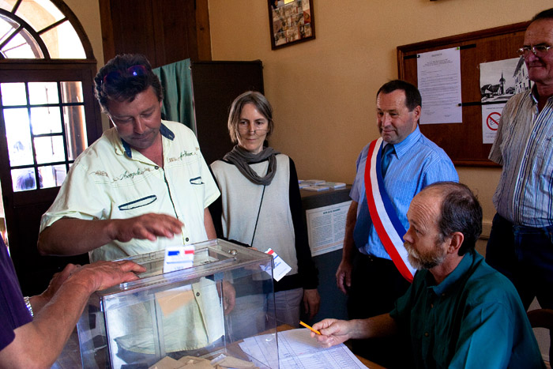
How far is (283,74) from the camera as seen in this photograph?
11.9ft

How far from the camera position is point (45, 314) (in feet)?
2.75

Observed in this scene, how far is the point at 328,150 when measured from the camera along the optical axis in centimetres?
329

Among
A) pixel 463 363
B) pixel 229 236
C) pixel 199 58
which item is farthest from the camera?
pixel 199 58

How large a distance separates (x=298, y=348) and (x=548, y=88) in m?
1.33

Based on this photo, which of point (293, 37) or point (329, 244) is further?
point (293, 37)

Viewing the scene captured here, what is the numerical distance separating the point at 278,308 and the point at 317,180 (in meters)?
1.33

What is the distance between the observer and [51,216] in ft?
4.38

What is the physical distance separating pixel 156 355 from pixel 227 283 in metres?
0.24

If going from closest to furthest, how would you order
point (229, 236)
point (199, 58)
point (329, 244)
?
point (229, 236), point (329, 244), point (199, 58)

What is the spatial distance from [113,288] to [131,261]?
0.72ft

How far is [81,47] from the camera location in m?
4.21

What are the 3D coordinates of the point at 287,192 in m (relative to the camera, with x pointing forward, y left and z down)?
(2.08, -0.05, 0.04)

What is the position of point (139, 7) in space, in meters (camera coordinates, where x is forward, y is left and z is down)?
(4.20, 1.25, -1.61)

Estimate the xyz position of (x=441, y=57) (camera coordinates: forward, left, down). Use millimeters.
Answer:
(2441, -871, -673)

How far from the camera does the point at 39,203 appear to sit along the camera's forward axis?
4.24 metres

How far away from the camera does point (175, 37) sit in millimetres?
4316

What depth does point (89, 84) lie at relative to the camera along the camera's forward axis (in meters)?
4.38

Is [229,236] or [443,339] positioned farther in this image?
[229,236]

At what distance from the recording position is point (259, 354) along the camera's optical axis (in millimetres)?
1220

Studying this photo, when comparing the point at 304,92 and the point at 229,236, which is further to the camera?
the point at 304,92

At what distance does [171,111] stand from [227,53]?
857mm

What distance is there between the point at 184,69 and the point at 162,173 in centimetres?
219
